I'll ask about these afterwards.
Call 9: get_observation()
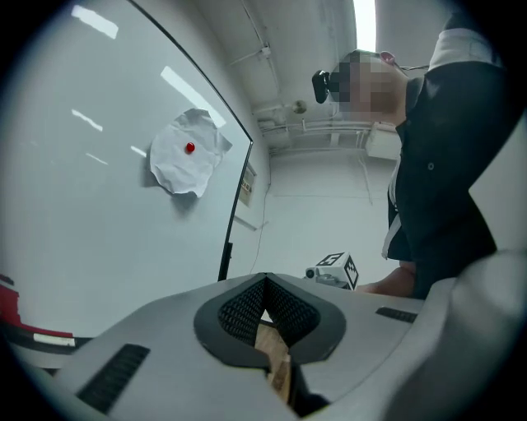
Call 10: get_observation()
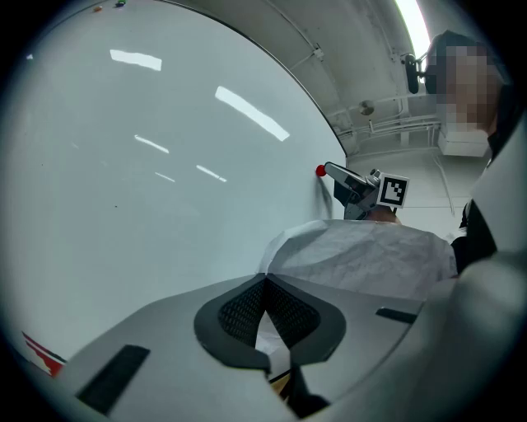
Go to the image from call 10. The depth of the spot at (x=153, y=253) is 10 cm.
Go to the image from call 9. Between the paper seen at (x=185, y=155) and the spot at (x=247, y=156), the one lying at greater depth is the spot at (x=247, y=156).
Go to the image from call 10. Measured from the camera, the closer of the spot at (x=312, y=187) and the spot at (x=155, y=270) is the spot at (x=155, y=270).
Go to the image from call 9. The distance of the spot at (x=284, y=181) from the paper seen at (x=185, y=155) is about 204 cm.
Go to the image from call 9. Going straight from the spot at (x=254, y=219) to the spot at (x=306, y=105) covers 177 cm.
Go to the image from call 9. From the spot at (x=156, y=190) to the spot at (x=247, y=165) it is 155 cm.
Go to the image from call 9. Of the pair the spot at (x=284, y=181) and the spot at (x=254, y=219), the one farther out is the spot at (x=284, y=181).
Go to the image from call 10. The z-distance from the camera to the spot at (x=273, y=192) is 20 cm.
